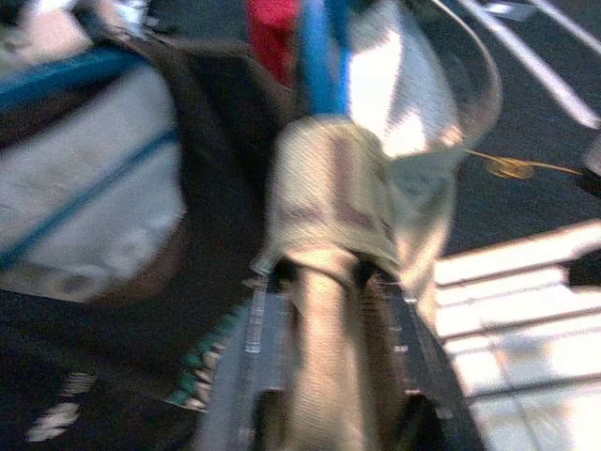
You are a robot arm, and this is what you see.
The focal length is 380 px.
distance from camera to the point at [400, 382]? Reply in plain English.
Around 7.1 cm.
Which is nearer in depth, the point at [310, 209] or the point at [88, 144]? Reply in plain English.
The point at [310, 209], by the look of it.
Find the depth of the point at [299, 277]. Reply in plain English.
Maybe 8.0 cm.
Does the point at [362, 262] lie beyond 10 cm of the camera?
No.
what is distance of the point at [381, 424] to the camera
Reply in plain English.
About 7.1 cm.
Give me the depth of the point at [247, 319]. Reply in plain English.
Estimated at 7.8 cm.
